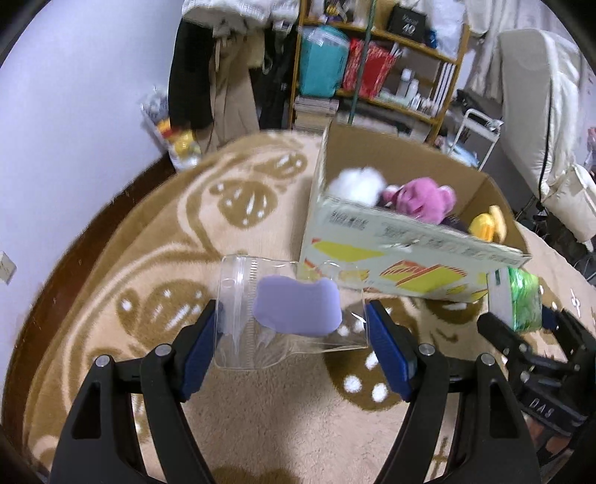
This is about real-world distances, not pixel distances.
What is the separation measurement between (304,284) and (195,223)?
0.223 meters

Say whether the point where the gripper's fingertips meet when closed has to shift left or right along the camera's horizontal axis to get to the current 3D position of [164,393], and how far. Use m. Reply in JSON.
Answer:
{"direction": "left", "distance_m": 0.038}

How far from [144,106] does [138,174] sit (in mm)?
354

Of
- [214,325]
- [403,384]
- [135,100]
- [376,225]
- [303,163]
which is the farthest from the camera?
[135,100]

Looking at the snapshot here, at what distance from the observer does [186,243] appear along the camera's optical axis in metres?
0.257

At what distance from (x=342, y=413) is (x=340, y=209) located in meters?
0.169

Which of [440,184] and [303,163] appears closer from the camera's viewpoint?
[440,184]

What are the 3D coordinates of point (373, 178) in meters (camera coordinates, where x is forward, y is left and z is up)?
(0.175, -0.064, 0.052)

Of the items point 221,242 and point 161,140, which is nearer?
point 221,242

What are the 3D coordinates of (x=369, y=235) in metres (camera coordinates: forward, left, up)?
(0.159, -0.054, 0.006)

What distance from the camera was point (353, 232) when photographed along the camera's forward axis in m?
0.160

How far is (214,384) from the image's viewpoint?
0.525 feet

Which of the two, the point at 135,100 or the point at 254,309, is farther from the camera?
the point at 135,100

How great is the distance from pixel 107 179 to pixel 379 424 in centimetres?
114.2

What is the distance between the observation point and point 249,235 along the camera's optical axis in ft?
0.896

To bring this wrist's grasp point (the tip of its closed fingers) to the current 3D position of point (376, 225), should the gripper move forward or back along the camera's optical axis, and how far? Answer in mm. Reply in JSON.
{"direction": "forward", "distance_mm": 20}

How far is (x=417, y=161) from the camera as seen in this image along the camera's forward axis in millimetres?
244

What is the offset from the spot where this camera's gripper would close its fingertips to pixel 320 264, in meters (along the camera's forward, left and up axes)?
(0.068, -0.022, 0.016)

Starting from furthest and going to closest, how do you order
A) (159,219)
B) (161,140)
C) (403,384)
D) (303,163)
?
1. (161,140)
2. (303,163)
3. (159,219)
4. (403,384)

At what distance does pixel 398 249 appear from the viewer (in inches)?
6.57

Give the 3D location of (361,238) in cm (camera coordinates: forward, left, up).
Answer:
(16.3, -4.8, 0.4)

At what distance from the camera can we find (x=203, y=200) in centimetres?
31.4

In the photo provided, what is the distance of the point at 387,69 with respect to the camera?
0.697m

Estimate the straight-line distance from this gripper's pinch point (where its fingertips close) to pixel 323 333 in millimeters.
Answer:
35

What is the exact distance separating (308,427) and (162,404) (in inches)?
6.13

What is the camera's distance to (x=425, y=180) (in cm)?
18.5

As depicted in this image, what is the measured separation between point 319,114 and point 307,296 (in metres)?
1.004
